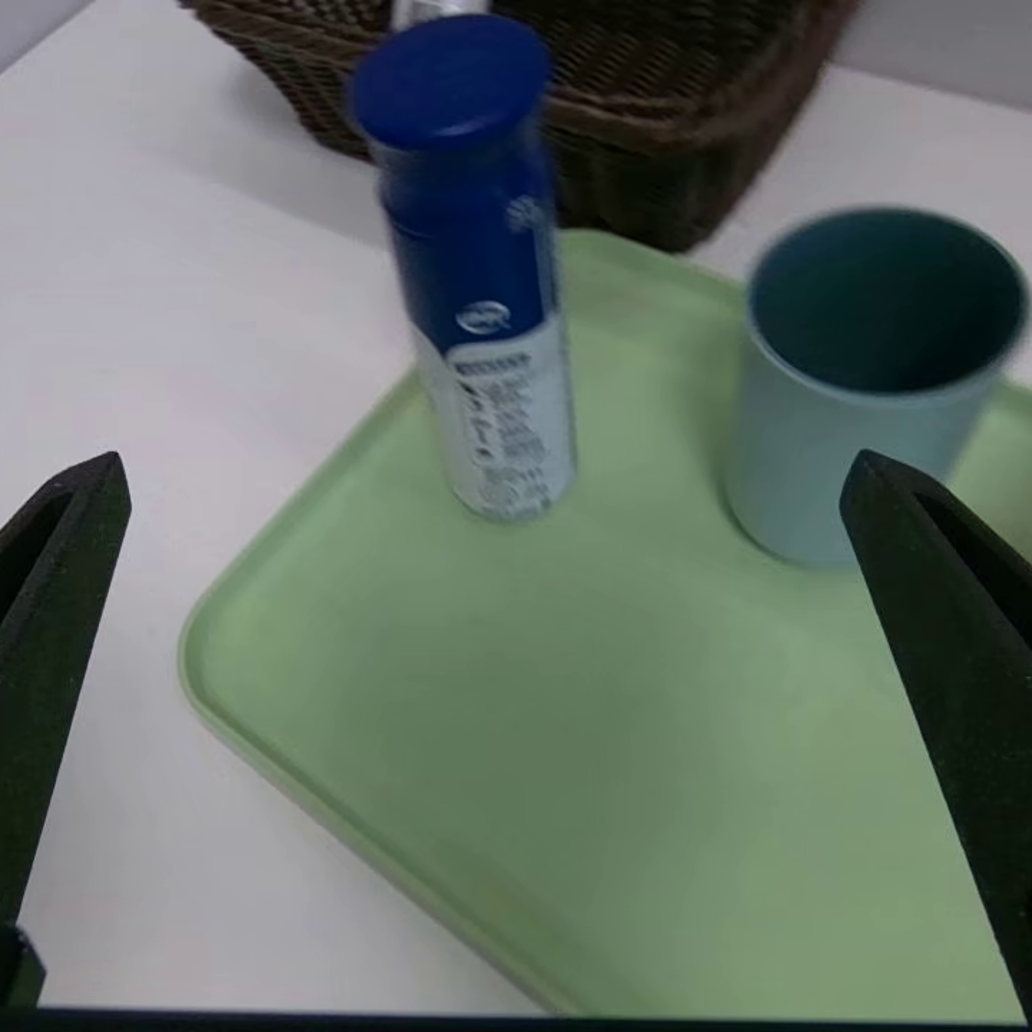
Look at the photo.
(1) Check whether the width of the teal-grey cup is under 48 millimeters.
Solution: nope
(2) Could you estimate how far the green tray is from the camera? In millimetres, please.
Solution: approx. 317 millimeters
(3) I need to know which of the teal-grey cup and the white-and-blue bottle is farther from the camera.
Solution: the teal-grey cup
